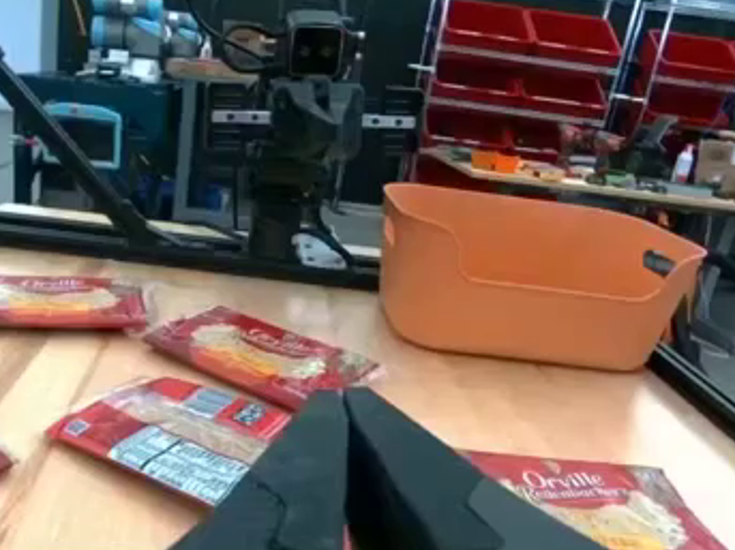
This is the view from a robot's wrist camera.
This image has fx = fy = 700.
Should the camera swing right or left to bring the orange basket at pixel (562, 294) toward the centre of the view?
right
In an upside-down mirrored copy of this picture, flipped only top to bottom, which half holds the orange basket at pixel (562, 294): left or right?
right
